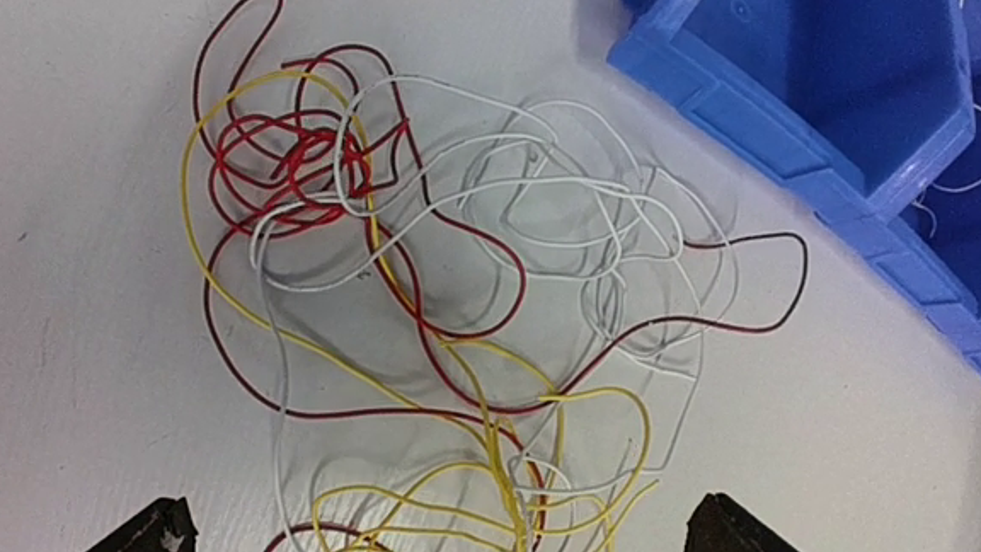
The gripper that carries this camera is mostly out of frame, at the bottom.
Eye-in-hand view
**hmm, the divided blue plastic bin at column 804, row 29... left of my hand or right? Reply in plain English.**
Compared with the jaws, the divided blue plastic bin at column 804, row 29 is off to the right.

**Compute the distance along the gripper's forward axis from the finger tips to the divided blue plastic bin at column 804, row 29. (in cm) Reply in plain English.**
The approach depth from the fingertips to the divided blue plastic bin at column 804, row 29 is about 28.1 centimetres.

